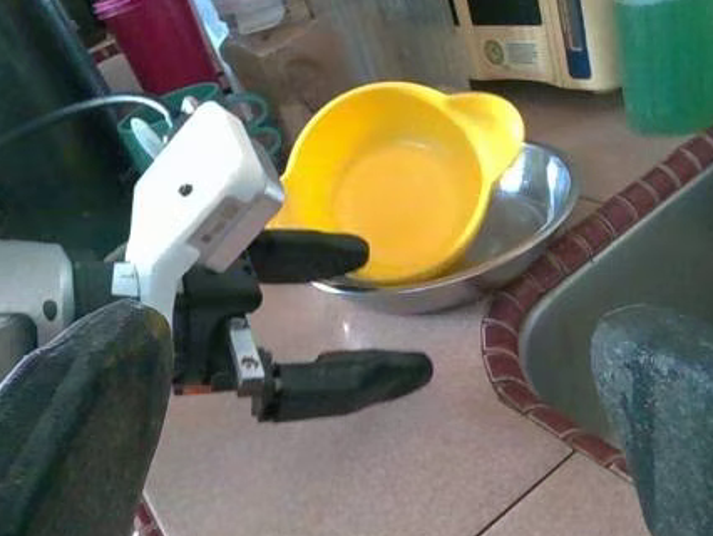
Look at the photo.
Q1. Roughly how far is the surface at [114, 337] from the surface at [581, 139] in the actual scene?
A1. 41.3 centimetres.

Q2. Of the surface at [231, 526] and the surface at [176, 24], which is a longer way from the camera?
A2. The surface at [176, 24].

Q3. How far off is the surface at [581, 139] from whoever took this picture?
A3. 44.3 centimetres.

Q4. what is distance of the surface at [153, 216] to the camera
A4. 23.3 centimetres.

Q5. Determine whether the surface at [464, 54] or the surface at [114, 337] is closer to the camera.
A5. The surface at [114, 337].

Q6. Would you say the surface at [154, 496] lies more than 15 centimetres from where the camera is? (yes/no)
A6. Yes.

